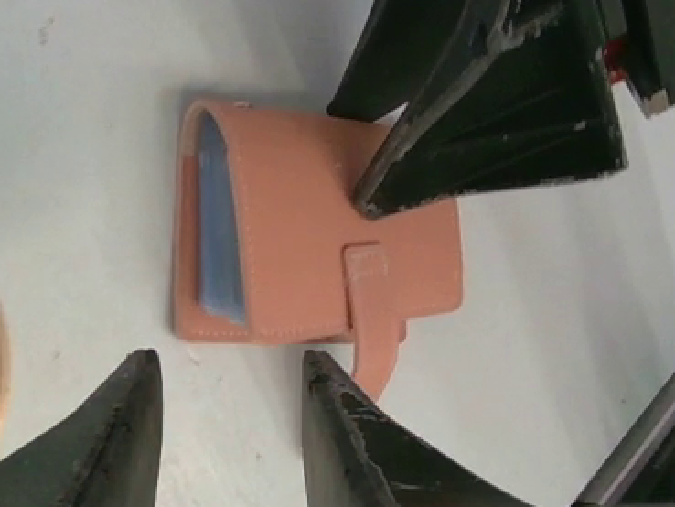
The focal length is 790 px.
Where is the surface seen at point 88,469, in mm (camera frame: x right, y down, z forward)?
(-28, 24, 85)

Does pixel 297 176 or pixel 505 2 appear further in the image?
pixel 297 176

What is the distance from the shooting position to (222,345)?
0.26 m

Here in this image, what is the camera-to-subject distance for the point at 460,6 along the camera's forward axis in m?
0.26

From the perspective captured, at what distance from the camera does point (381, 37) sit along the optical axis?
262 millimetres

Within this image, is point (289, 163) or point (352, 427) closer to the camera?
point (352, 427)

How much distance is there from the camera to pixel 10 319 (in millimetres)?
207

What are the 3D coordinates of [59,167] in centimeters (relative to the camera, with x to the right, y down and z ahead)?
(-8.0, -2.5, 21.8)

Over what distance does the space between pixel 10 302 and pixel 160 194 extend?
0.06 metres

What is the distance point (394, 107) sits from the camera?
28.6 cm

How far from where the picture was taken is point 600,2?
0.19 m

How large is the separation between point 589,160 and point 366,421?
0.511ft

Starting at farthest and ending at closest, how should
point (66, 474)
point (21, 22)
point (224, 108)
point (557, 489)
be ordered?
point (557, 489), point (224, 108), point (21, 22), point (66, 474)

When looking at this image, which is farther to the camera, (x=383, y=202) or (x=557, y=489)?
(x=557, y=489)

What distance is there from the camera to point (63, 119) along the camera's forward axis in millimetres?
220

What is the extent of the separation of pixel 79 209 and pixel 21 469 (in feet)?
0.48

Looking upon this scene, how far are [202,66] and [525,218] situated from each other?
0.597 feet

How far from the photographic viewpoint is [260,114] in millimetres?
248

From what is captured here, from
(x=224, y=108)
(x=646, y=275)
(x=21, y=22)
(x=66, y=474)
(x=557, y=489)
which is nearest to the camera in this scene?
(x=66, y=474)

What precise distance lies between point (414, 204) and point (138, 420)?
16.5 centimetres

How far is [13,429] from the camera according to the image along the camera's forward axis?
20.6cm

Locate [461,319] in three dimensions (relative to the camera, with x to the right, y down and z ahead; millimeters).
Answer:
(51, 28, 340)

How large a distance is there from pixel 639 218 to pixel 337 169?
245 millimetres
